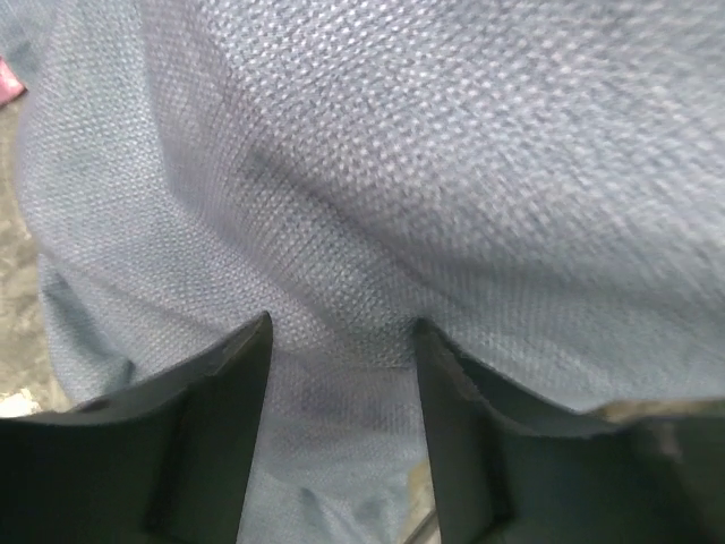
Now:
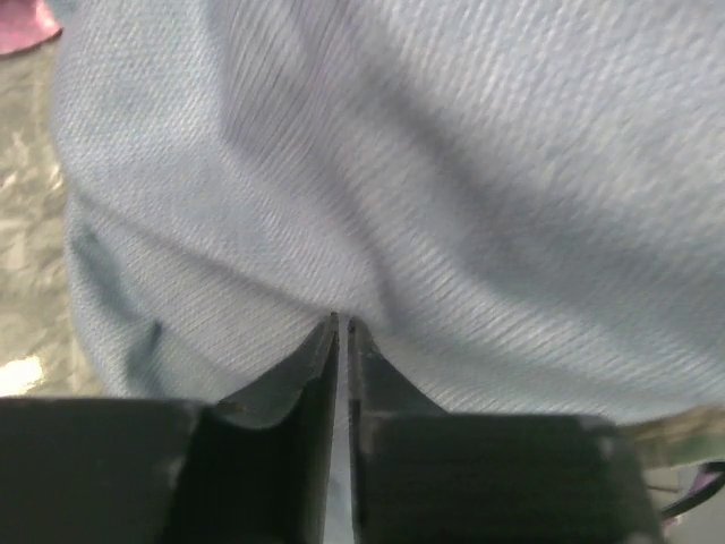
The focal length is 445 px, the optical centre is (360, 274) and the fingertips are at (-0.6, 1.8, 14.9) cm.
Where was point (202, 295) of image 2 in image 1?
[164, 334]
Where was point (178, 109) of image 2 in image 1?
[128, 169]
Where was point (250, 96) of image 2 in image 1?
[177, 163]
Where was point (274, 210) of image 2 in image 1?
[217, 256]
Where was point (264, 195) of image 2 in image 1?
[207, 244]
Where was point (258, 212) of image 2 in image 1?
[204, 259]
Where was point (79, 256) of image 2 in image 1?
[53, 303]
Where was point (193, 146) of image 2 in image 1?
[143, 202]
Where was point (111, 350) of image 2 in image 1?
[89, 387]
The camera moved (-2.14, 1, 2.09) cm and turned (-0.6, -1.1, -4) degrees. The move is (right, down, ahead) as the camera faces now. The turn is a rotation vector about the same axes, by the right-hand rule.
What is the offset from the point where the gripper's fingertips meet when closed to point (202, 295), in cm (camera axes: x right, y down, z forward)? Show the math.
Match in image 1: (164, 334)
Lens distortion: small
With the camera's turn undone = (164, 334) rotated by (0.6, 1.1, 4) degrees = (171, 315)
Shift in x = 171 - 202 = -31 px
Pixels from centre = 171 - 360 = -189 px
Depth = (focal length * move right - pixels from centre * move ahead) / shift = (445 * (-2.14) - (-189) * 2.09) / (-31) = (-952.3 - (-395.01)) / (-31) = -557.29 / (-31) = 18.0 cm
Right of the camera = (x - centre x) * depth / focal length = (202 - 360) * 18.0 / 445 = -6.4 cm
Down from the camera = (y - centre y) * depth / focal length = (295 - 274) * 18.0 / 445 = 0.8 cm
From the fingertips = (right, down, depth) - fingertips = (-6.4, 0.8, 18.0) - (-0.6, 1.8, 14.9) = (-5.8, -1.0, 3.1) cm
If I closed now, would that point be between the fingertips? no
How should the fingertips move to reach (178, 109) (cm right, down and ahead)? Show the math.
Match in image 1: (128, 169)
Lens distortion: small
With the camera's turn undone = (128, 169) rotated by (0.6, 1.1, 4) degrees = (146, 150)
Shift in y = 150 - 109 = 41 px
Pixels from centre = 150 - 274 = -124 px
Depth = (focal length * move down - pixels from centre * move ahead) / shift = (445 * 1 - (-124) * 2.09) / 41 = (445 - (-259.16)) / 41 = 704.16 / 41 = 17.2 cm
Right of the camera = (x - centre x) * depth / focal length = (178 - 360) * 17.2 / 445 = -7.0 cm
Down from the camera = (y - centre y) * depth / focal length = (109 - 274) * 17.2 / 445 = -6.4 cm
From the fingertips = (right, down, depth) - fingertips = (-7.0, -6.4, 17.2) - (-0.6, 1.8, 14.9) = (-6.4, -8.2, 2.3) cm
If I closed now, would that point be between the fingertips? no
